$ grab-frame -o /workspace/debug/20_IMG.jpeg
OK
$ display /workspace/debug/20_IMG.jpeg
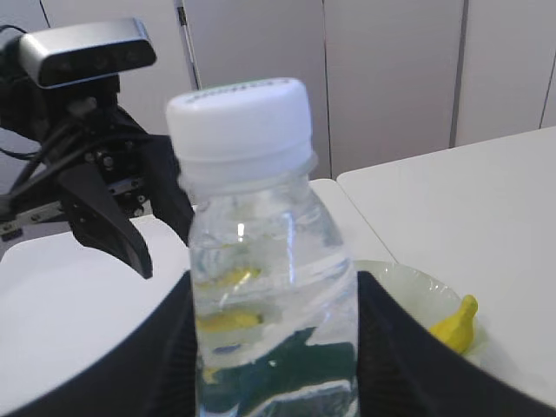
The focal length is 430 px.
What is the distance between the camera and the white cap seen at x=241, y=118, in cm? 9.0
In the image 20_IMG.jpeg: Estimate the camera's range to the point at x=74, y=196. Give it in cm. 24.5
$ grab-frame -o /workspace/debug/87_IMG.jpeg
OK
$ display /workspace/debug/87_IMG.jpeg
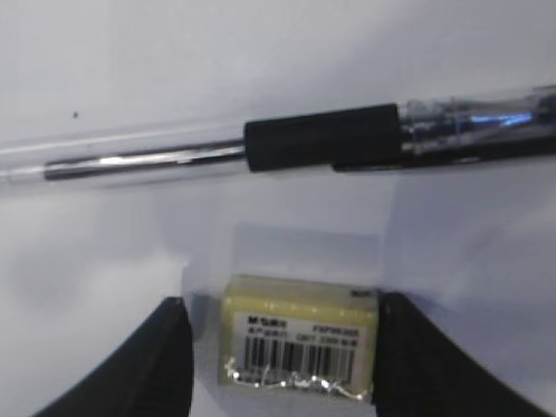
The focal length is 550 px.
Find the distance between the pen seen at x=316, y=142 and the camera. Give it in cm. 10.0
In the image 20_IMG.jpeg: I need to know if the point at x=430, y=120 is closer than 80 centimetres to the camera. no
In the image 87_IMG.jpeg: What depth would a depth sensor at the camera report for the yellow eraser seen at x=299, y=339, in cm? 10.7
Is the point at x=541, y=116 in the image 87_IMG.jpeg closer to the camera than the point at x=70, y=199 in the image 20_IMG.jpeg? yes
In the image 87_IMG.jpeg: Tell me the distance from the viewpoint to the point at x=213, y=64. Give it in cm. 10.7
